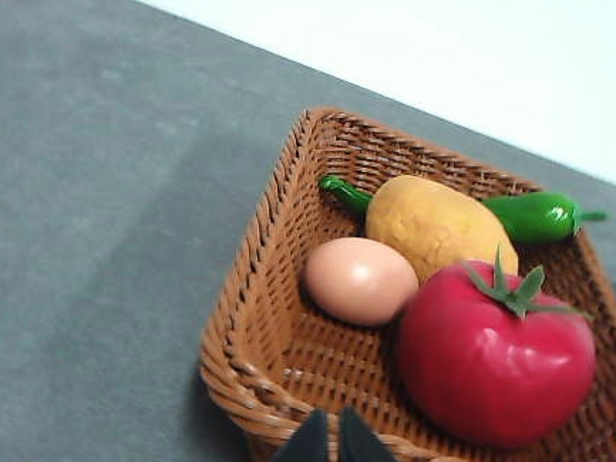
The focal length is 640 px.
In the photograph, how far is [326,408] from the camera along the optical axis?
28.0 cm

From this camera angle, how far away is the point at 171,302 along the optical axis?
31.8 cm

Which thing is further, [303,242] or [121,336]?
[303,242]

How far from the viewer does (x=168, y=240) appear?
0.360m

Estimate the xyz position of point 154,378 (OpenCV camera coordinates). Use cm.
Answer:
(-6.5, 6.3, 27.3)

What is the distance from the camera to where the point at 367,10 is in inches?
27.05

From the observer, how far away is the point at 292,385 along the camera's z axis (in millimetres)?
284

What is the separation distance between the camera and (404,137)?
44.4 centimetres

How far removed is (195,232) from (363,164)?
13.2cm

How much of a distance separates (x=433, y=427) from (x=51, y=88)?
1.139 ft

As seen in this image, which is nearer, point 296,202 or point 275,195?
point 275,195

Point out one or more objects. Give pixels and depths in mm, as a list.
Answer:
- pale egg (360, 280): 312 mm
- red tomato (497, 357): 249 mm
- brown wicker basket (279, 256): 293 mm
- green chili (534, 216): 399 mm
- orange-yellow fruit (440, 225): 347 mm

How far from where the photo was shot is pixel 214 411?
269 mm

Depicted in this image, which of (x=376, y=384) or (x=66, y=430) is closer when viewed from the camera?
(x=66, y=430)

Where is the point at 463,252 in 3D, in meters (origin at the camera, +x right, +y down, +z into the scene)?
(0.083, 0.011, 0.343)

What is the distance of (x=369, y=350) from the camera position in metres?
0.322

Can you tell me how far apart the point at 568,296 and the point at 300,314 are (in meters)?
0.160

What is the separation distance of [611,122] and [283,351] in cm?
58.0
